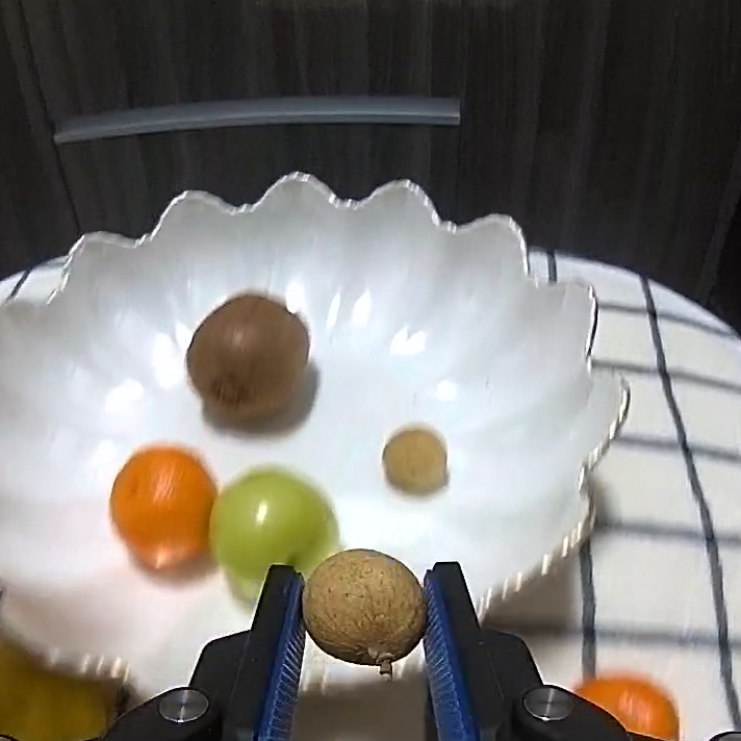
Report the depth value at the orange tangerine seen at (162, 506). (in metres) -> 0.233 m.
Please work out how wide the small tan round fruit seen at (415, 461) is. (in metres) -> 0.027 m.
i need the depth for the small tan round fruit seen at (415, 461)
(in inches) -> 10.4 in.
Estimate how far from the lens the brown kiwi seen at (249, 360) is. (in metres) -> 0.276 m.
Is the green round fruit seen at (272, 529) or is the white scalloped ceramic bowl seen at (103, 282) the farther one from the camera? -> The white scalloped ceramic bowl.
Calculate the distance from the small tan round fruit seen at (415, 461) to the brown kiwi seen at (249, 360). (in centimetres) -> 8.4 cm.
